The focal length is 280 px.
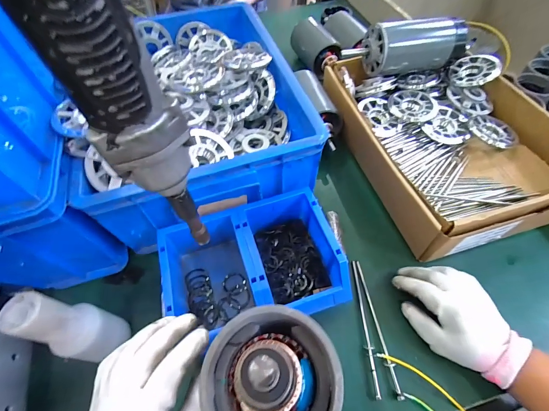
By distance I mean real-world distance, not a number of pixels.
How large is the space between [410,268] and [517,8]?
3.978 feet

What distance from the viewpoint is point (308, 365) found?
0.173 m

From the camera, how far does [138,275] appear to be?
411mm

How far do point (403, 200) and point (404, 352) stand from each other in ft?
0.615

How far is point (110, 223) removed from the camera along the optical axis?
350 millimetres

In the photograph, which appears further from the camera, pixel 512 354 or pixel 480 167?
pixel 480 167

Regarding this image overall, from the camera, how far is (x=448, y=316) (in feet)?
1.012

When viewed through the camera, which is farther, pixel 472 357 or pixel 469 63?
pixel 469 63

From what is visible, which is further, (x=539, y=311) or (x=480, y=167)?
(x=480, y=167)

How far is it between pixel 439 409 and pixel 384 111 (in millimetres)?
420

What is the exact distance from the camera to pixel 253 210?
1.274 ft

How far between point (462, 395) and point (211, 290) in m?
0.323

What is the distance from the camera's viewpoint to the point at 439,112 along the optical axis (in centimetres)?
48.0

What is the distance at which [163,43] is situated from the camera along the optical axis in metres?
0.546

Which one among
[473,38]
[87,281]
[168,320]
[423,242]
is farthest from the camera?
[473,38]

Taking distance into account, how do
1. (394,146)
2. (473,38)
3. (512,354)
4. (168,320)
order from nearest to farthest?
(168,320), (512,354), (394,146), (473,38)

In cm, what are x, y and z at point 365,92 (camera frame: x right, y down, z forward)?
(16.3, -20.3, 51.0)

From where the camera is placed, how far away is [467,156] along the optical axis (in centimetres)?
45.2

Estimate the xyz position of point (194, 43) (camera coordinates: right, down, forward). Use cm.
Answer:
(-15.3, -31.1, 54.2)

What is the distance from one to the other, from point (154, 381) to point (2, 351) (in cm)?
23.4

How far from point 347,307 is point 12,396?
386 millimetres

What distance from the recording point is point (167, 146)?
144mm

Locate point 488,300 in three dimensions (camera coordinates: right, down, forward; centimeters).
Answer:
(25.1, 11.1, 33.2)
